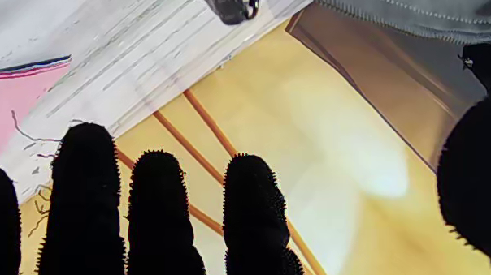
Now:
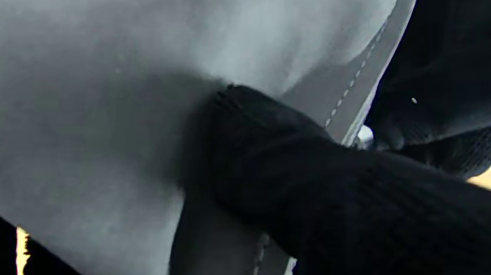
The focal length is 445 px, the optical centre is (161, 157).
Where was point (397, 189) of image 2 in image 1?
on the gripper
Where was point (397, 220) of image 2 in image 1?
on the gripper
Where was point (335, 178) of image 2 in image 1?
on the gripper
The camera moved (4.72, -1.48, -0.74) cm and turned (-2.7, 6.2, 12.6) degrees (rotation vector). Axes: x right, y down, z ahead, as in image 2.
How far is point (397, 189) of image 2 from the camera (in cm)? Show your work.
In image 1: it moves with the camera, so can't triangulate
Depth ≈ 6.4 cm
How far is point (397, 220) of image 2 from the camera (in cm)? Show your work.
In image 1: it moves with the camera, so can't triangulate
Depth ≈ 6.0 cm
